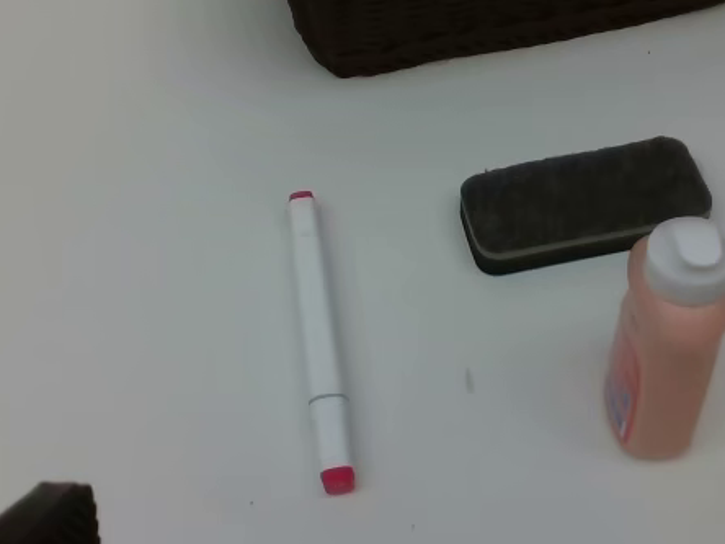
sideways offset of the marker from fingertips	left 3.1 centimeters
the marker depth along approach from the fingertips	26.8 centimeters
